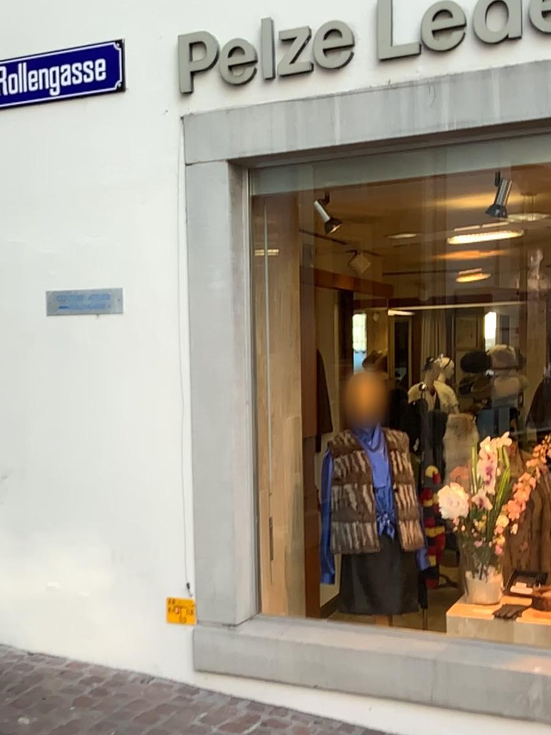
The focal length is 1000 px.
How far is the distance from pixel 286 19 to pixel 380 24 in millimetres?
385

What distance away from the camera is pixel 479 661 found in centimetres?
363

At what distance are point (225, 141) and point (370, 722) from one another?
7.66 feet

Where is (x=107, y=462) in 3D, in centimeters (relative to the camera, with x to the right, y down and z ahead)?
(-73, 41, 432)

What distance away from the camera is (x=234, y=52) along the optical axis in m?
3.99

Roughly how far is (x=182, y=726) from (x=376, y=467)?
1.48 meters

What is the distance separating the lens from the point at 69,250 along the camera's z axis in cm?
436

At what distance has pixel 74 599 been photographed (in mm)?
4399

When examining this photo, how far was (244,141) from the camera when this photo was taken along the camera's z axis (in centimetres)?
401

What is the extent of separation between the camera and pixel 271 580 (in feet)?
14.8

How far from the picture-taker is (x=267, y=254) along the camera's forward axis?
4.45 m

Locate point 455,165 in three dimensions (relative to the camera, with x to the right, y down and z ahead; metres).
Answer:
(0.67, -0.75, 3.83)

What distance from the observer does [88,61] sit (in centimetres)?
428

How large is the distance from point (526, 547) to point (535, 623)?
0.47 metres

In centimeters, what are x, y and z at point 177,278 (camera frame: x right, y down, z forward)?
(-40, -36, 412)

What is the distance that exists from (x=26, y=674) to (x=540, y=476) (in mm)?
2377

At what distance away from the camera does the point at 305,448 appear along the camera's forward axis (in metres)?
4.74
